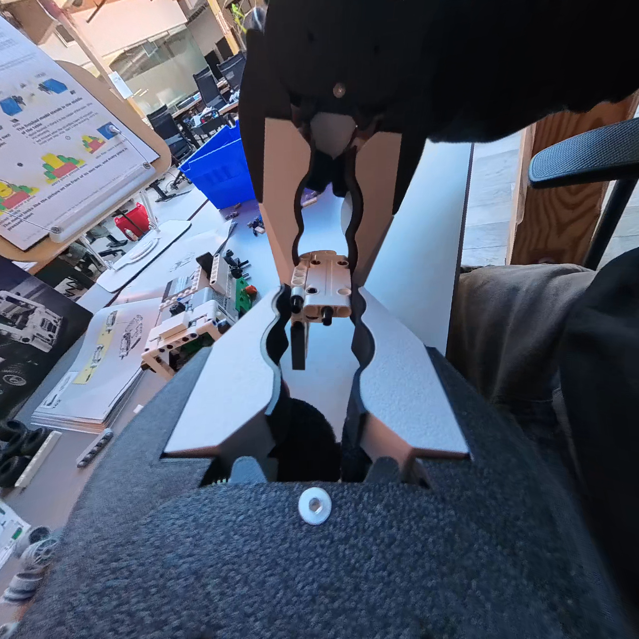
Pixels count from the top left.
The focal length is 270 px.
Where along the depth axis is the surface at x=574, y=125, counting from the camera in centimeters? Tell me briefly.
58.1 centimeters.

How far off is the surface at x=417, y=340 from whoever took this picture in centimeters? Answer in a sentence.
The depth is 9.8 centimeters.

Which of these two is further from the camera: the surface at x=209, y=246, the surface at x=485, y=437? Answer in a sentence.
The surface at x=209, y=246 is farther.

